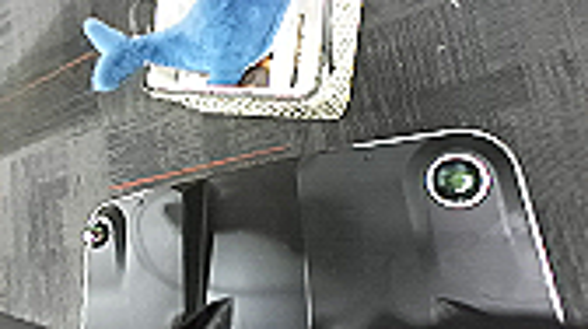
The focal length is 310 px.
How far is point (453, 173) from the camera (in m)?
0.299
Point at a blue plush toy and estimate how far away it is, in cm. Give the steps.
Location: (218, 40)
Edge pixels: (97, 48), (271, 38)
Apparent span = √((271 − 97)² + (48 − 38)²) = 174 px
Physical span ≈ 32.1 cm
Depth = focal length × physical span / apparent span = 310 × 32.1 / 174 = 57.2 cm
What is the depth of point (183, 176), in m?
0.816
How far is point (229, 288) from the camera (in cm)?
43.8
